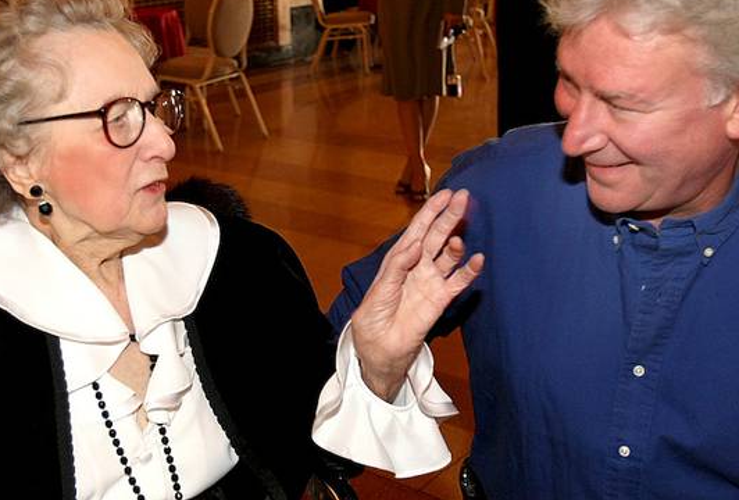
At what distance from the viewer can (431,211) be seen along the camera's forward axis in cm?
142

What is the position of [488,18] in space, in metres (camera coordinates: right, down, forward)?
(1.33, -2.59, 11.55)

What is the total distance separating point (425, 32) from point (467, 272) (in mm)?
4019

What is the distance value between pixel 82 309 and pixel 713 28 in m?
0.95

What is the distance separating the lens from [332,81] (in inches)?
381

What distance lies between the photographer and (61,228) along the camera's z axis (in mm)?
1591

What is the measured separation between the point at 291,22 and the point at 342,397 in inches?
378

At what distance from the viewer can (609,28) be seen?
131 cm

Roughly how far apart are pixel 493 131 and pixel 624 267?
601 centimetres

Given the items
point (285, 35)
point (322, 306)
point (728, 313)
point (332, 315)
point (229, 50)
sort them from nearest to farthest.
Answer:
point (728, 313), point (332, 315), point (322, 306), point (229, 50), point (285, 35)

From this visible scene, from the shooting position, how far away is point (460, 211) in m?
1.41

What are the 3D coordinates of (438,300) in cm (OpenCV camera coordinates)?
(9, 7, 138)

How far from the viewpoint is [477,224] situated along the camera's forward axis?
1.59m

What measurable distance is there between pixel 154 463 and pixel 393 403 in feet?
1.24

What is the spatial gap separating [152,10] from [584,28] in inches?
258

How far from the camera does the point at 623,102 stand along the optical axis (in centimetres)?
131

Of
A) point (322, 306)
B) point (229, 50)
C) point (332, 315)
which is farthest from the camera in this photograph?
point (229, 50)

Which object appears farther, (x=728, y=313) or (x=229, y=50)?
(x=229, y=50)

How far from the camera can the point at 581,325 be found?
4.88ft

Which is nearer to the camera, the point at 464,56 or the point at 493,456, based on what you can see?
the point at 493,456

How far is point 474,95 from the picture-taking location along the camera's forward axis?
8.98 metres

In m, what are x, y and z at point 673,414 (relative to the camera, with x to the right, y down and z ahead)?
(0.42, 0.23, 1.44)

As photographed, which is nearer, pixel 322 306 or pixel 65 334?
pixel 65 334
